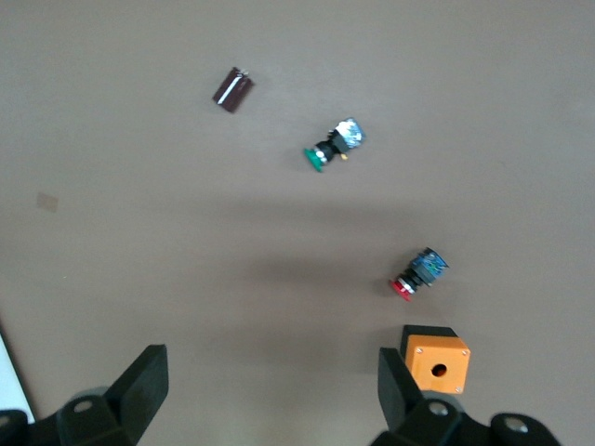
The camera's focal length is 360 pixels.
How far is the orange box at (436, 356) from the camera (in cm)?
50.1
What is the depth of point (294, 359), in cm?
57.1
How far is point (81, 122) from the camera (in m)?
0.498
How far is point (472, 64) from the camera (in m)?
0.472
